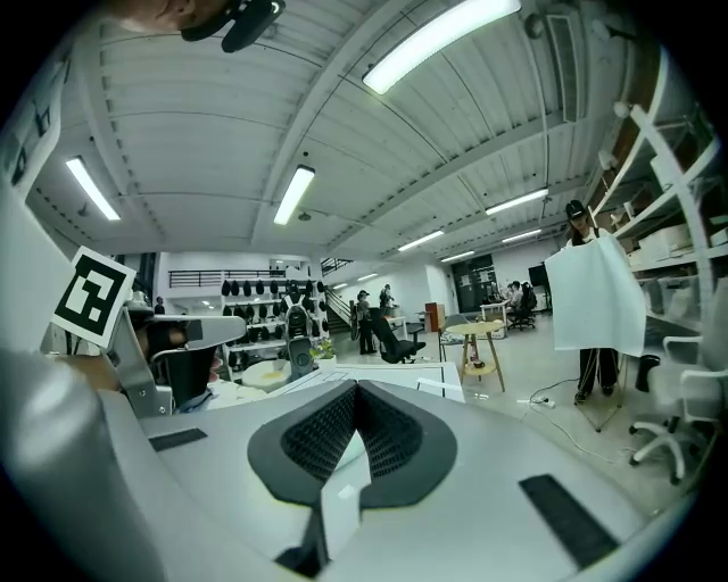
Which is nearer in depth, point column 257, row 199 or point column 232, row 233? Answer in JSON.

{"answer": "point column 257, row 199"}

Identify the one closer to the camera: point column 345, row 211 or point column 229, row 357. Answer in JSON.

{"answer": "point column 229, row 357"}

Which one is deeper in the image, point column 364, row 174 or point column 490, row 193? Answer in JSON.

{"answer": "point column 490, row 193"}

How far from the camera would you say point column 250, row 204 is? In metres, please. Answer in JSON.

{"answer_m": 2.27}

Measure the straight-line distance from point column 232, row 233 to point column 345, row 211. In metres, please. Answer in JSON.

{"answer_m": 2.32}

